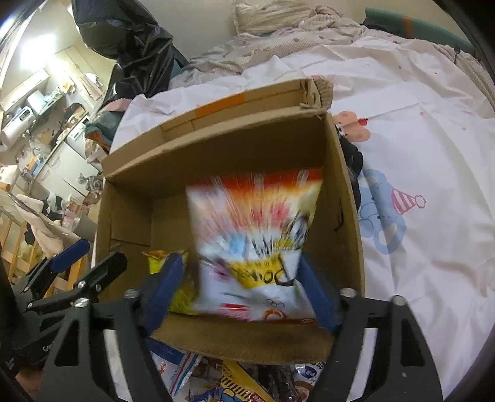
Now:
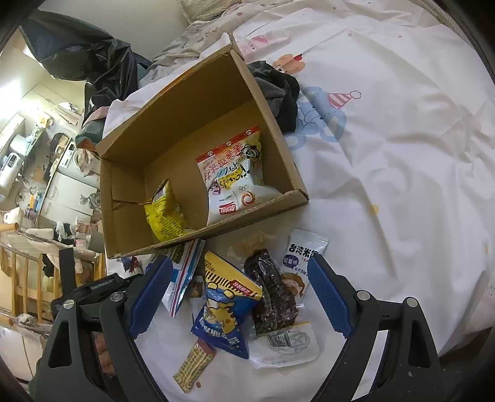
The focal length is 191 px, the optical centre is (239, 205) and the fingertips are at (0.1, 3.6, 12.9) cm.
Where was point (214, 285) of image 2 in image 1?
[231, 392]
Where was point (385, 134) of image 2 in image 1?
[432, 257]
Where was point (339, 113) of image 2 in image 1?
[400, 220]
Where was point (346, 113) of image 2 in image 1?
[406, 224]
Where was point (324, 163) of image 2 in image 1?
[369, 277]
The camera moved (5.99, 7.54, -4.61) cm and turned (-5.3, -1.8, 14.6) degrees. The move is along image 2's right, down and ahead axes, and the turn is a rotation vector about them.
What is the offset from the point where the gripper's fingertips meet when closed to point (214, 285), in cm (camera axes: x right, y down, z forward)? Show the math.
Same point in image 1: (231, 392)
Lens distortion: too large to triangulate
Estimated depth ~ 16.7 cm
Right of the camera ~ -2.4 cm
Down from the camera ~ 7.5 cm
From the fingertips = (right, down, depth) - fingertips = (-2.4, 7.5, 16.7) - (0.1, 3.6, 12.9) = (-2.5, 3.9, 3.8) cm
Is that point where the fingertips would close? no
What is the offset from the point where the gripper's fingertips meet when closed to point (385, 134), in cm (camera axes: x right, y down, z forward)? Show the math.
Same point in image 1: (432, 257)
Lens distortion: too large to triangulate
Estimated depth ~ 16.5 cm
Right of the camera ~ 17.3 cm
Down from the camera ~ -8.4 cm
From the fingertips = (right, down, depth) - fingertips = (17.3, -8.4, 16.5) - (0.1, 3.6, 12.9) = (17.2, -12.0, 3.6) cm
Is that point where the fingertips would close? no
